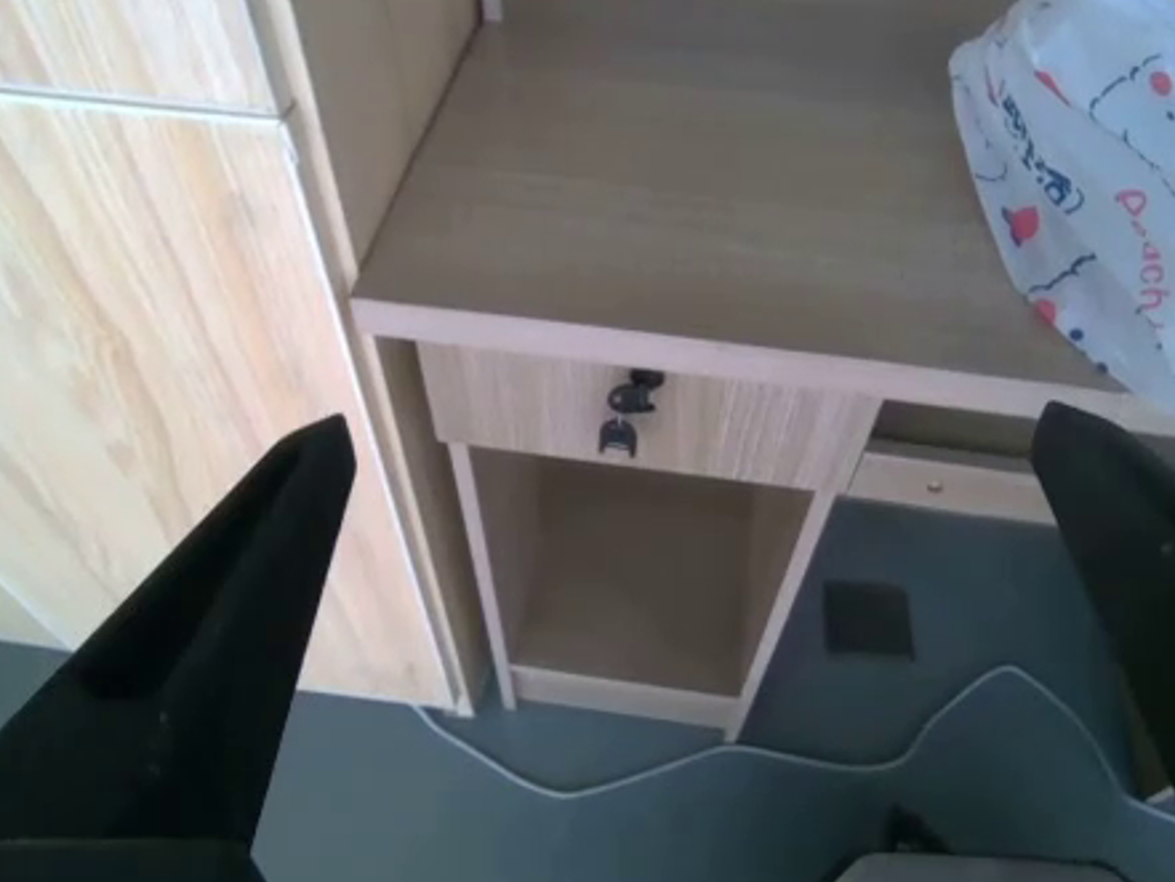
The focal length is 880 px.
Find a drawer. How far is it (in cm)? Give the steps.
Location: (752, 433)
Endpoints: (427, 391), (861, 446)
Size in pixels = sqrt((861 - 427)^2 + (446 - 391)^2) = 437 px
Actual size: about 29.5 cm
Distance from the camera = focal length * actual size / size in pixels = 880 * 29.5 / 437 = 59.4 cm
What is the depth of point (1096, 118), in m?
0.474
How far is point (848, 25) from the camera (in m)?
0.752
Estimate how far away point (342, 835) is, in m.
1.053
